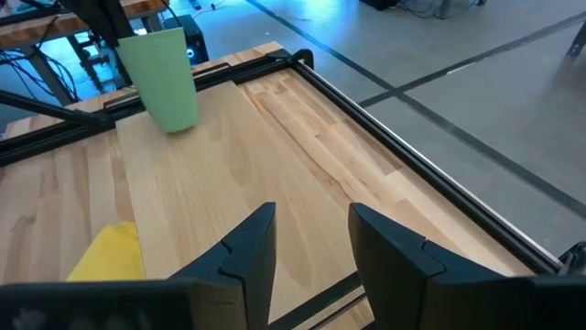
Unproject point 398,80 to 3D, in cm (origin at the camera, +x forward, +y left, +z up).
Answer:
(243.3, -88.1, 68.1)

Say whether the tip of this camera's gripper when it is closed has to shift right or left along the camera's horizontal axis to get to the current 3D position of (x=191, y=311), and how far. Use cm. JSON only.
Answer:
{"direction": "left", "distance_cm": 2.2}

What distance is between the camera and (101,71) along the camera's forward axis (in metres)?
2.678

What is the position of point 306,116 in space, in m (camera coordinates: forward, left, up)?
(0.667, -0.034, 0.104)

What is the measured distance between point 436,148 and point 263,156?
68.73 inches

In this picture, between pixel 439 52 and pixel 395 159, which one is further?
pixel 439 52

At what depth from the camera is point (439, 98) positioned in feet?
7.261

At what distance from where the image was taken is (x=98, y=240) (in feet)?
1.461

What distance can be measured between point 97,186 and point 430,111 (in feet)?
6.908

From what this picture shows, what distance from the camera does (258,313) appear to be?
2.81 inches

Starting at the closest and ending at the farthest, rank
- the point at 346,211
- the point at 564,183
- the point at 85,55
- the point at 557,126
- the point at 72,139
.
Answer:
1. the point at 346,211
2. the point at 72,139
3. the point at 564,183
4. the point at 557,126
5. the point at 85,55

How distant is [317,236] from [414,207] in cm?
25.4

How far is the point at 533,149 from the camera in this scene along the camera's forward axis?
5.830 ft

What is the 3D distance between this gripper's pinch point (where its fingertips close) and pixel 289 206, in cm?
20.9

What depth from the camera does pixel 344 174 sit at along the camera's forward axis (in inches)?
21.18

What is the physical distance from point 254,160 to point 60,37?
1535mm

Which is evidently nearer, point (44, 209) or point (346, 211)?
point (346, 211)

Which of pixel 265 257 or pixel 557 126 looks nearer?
pixel 265 257

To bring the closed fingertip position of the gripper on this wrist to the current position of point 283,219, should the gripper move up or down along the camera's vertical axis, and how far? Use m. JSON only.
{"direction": "down", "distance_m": 0.038}

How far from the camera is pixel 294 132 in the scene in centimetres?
63.5

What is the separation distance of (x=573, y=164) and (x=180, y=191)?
2177 mm

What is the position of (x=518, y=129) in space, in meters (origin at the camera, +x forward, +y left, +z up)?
(1.910, -1.473, 0.219)

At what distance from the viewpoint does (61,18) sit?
4.366ft

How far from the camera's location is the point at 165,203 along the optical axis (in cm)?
33.5

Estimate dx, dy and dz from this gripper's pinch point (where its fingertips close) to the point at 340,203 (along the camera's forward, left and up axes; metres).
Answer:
(0.386, -0.071, -0.048)

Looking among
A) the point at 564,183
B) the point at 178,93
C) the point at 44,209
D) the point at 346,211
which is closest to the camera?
the point at 178,93

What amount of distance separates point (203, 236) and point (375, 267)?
247mm
